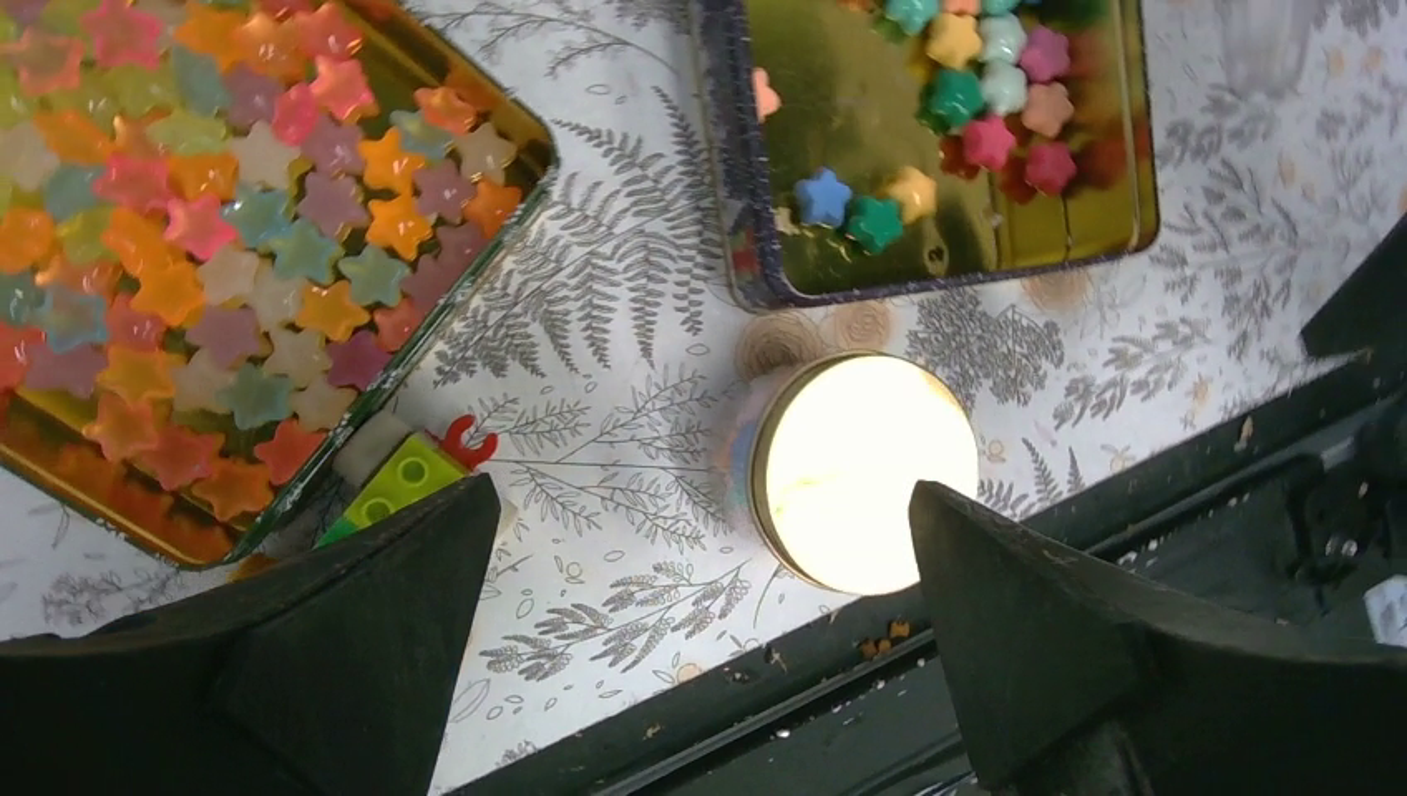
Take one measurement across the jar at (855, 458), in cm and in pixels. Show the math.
Actual size ≈ 8.0 cm
Edges: (855, 354), (855, 594)
Size in the image = 594 - 354 = 240 px
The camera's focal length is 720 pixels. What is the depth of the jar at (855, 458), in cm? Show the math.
Depth = focal length × actual size / size in the image = 720 × 8.0 / 240 = 24.0 cm
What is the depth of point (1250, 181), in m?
0.371
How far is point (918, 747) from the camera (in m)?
0.327
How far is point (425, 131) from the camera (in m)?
0.250
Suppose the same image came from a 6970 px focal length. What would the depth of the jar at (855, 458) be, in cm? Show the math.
Depth = focal length × actual size / size in the image = 6970 × 8.0 / 240 = 232.3 cm
